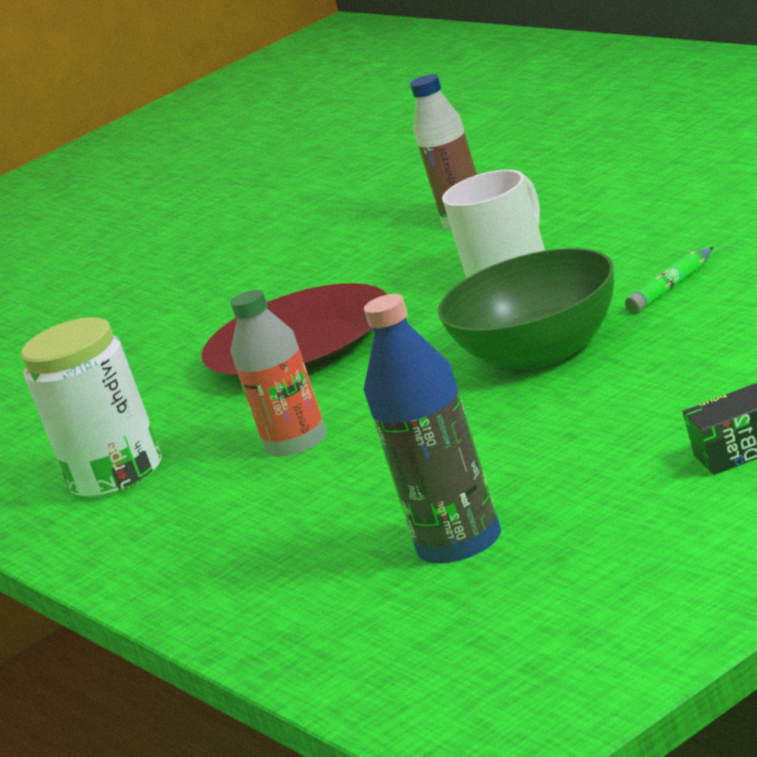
**Question:** Between the bottle seen at column 426, row 440 and the bowl seen at column 528, row 300, which is at greater depth?
**Answer:** the bowl

**Question:** How far off is the point at column 401, row 232 from the marker seen at column 667, row 280? Write numbers in words.
**Answer:** forty-three centimetres

**Question:** Depth of the marker seen at column 667, row 280 from the viewer? Write numbers in words.
**Answer:** two hundred seventeen centimetres

